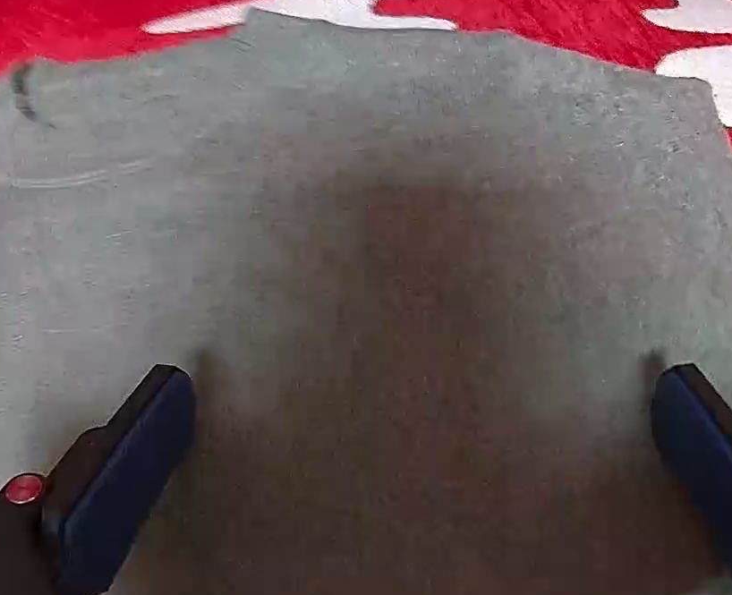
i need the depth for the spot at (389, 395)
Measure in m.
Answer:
Looking through the camera, the spot at (389, 395) is about 0.126 metres away.
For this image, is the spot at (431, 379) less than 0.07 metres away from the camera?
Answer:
no
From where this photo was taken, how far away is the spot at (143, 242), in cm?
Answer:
From where the picture was taken, the spot at (143, 242) is about 15.7 centimetres away.
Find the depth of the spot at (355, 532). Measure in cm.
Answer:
The spot at (355, 532) is at a depth of 11.2 centimetres.
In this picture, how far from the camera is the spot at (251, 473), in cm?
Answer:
The spot at (251, 473) is at a depth of 12.1 centimetres.
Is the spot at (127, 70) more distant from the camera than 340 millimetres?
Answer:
no
